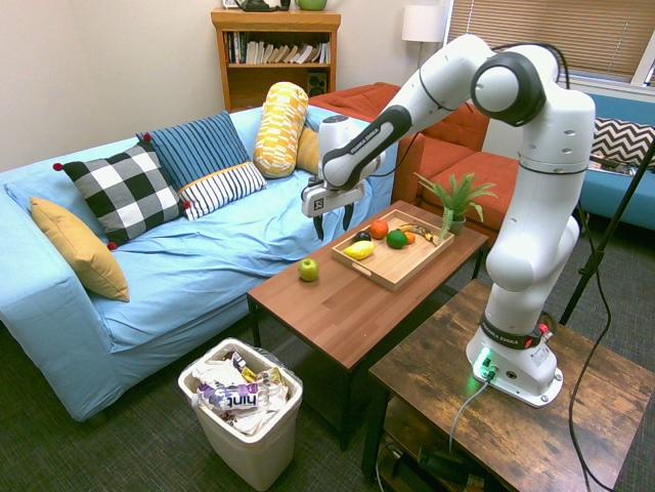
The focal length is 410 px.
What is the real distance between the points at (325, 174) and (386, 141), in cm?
17.0
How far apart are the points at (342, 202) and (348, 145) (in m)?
0.278
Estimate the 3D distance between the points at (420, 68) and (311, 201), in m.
0.432
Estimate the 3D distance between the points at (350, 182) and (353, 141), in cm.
9.7
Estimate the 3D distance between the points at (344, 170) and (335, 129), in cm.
13.8
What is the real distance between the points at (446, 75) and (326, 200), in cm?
46.9
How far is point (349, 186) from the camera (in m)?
0.943
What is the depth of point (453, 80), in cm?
74.4
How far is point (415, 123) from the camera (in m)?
0.820
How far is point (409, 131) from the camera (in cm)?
83.5
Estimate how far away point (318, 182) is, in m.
1.085
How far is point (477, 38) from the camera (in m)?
0.730
